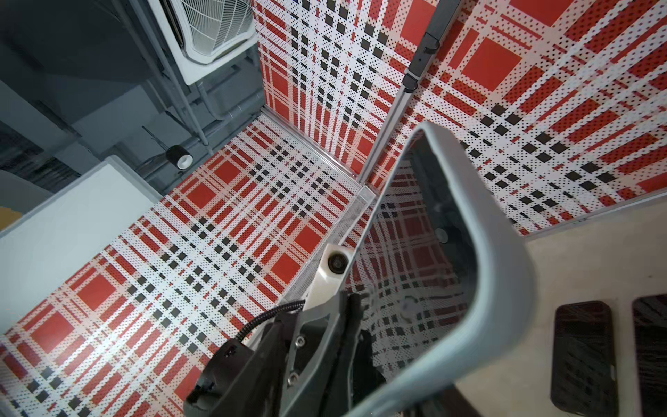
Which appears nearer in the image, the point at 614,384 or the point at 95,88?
the point at 614,384

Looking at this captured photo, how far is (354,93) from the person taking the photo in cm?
64.5

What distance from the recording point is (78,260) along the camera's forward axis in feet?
2.251

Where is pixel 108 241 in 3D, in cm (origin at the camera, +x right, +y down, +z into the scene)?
(-70.6, 11.0, 71.9)

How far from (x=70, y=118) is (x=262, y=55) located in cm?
189.7

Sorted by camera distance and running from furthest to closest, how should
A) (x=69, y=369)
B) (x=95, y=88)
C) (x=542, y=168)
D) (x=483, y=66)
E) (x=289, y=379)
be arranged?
(x=95, y=88), (x=69, y=369), (x=542, y=168), (x=483, y=66), (x=289, y=379)

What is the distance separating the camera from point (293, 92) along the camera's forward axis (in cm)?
79.3

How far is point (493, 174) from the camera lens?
1.912 feet

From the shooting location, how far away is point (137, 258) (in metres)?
0.702

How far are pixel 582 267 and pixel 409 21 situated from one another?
0.533 meters

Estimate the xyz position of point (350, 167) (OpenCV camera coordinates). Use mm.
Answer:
(48, -130, 906)

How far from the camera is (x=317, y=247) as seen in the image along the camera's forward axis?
767mm

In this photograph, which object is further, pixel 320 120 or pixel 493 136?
pixel 320 120

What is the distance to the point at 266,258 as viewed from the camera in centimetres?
76.2

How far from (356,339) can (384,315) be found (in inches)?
1.21

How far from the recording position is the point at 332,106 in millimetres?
731

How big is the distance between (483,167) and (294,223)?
1.928 ft
